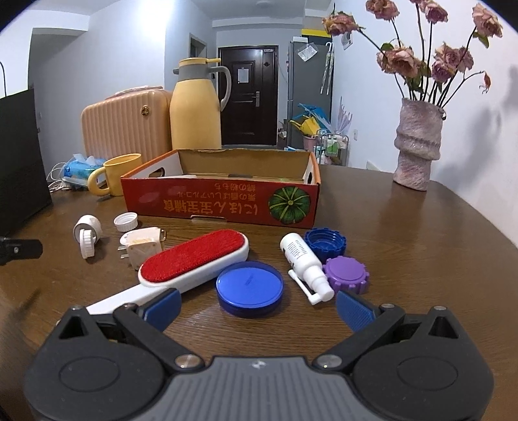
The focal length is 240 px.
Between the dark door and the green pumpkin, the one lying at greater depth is the dark door.
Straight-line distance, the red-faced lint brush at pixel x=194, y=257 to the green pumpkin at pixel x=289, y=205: 6 inches.
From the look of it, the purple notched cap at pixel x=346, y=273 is 9 inches from the camera.
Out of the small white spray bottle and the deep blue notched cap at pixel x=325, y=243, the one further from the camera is the deep blue notched cap.
